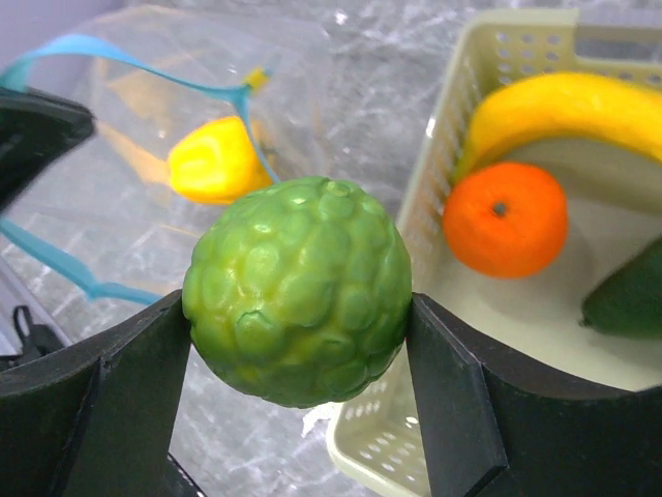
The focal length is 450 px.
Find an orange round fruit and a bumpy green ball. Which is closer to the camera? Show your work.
Orange round fruit: pixel (504, 214), depth ≈ 26.1 cm
Bumpy green ball: pixel (297, 282), depth ≈ 11.1 cm
Comparison: 11.1 < 26.1
Closer: bumpy green ball
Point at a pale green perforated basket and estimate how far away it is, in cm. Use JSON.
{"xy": [516, 44], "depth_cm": 28.3}
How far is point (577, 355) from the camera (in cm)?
29.3
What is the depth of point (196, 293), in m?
0.122
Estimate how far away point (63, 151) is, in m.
0.208
